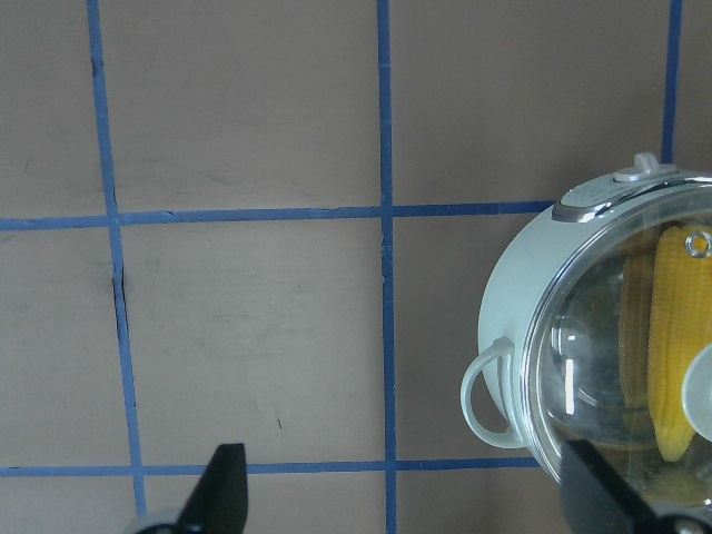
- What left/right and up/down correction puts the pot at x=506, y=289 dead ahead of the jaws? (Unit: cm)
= 10.0 to the right, 1.7 up
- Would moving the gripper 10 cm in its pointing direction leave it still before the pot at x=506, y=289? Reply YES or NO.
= YES
